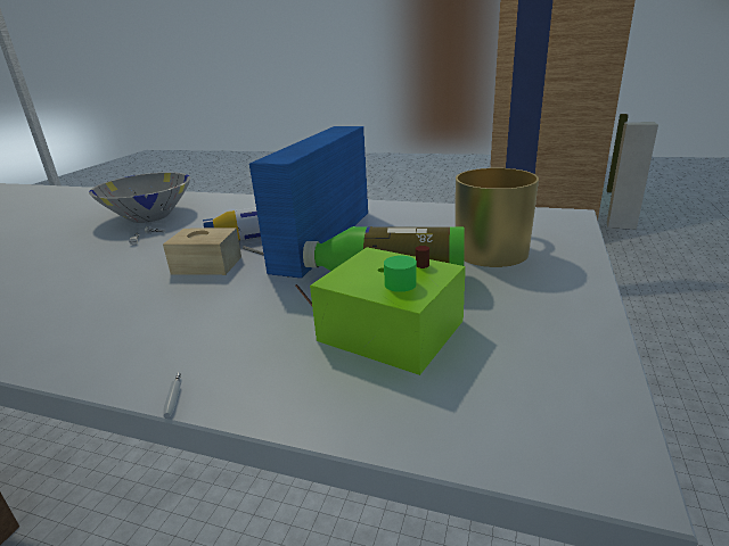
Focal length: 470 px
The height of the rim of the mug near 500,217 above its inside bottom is 9.2 centimeters.
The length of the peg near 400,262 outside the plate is 2.1 centimeters.
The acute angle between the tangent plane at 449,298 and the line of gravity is 0°.
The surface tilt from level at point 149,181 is 56°.
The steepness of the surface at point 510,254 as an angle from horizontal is 88°.
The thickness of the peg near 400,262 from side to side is 2.7 centimeters.
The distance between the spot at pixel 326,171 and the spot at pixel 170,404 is 33.9 centimeters.
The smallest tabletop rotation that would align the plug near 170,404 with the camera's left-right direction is 80°.
